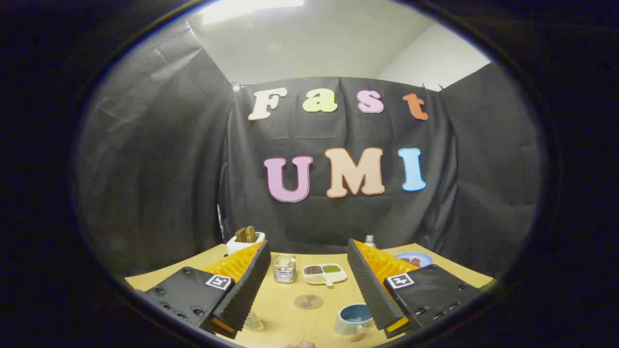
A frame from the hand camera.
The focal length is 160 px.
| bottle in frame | Y. |
